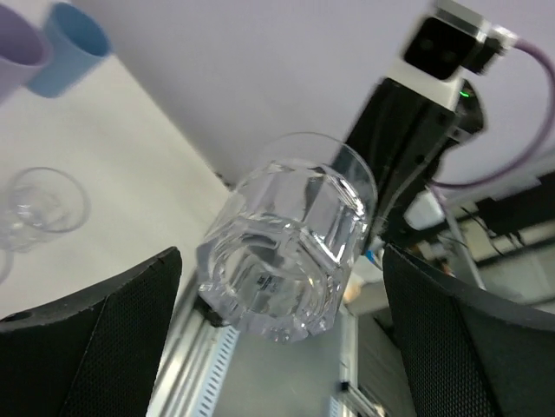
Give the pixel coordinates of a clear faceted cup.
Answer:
(285, 252)

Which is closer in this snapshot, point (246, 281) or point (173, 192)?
point (246, 281)

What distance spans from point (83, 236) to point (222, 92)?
0.460 metres

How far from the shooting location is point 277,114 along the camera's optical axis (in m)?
0.797

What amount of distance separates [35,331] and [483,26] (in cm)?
27.4

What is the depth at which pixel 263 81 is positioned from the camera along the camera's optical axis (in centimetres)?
76.0

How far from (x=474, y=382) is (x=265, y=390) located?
0.664 metres

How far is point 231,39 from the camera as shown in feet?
2.373

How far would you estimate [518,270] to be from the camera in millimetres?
4053

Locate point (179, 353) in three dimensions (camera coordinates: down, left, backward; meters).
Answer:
(0.228, 0.165, -0.538)

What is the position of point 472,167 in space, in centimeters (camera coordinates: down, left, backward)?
(-9.9, -44.4, -79.1)

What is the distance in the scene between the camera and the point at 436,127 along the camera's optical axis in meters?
0.231

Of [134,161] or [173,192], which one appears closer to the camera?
[134,161]

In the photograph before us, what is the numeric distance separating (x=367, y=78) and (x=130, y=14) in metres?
0.530

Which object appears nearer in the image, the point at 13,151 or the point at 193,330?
the point at 13,151

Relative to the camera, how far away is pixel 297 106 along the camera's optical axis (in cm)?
77.7

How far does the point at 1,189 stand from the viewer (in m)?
0.428

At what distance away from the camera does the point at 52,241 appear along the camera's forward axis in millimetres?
453
